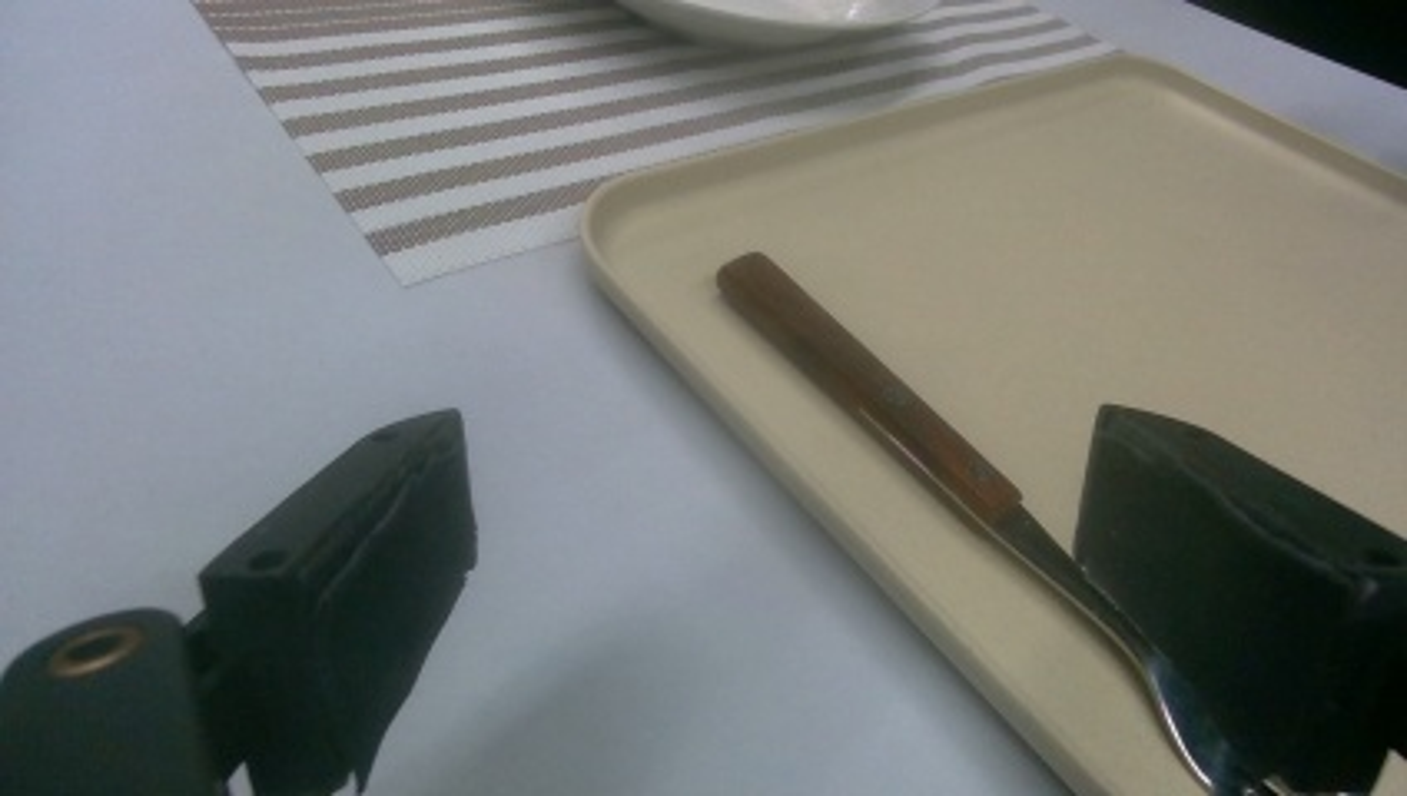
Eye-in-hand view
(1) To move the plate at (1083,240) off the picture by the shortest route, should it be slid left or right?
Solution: right
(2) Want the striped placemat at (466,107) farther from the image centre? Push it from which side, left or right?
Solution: right
